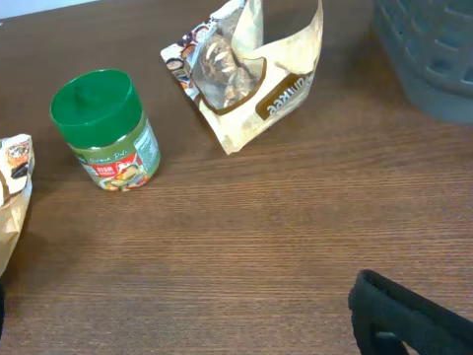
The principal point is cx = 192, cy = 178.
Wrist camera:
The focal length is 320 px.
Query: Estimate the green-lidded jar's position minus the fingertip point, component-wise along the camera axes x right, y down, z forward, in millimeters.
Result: -66, -80, 133
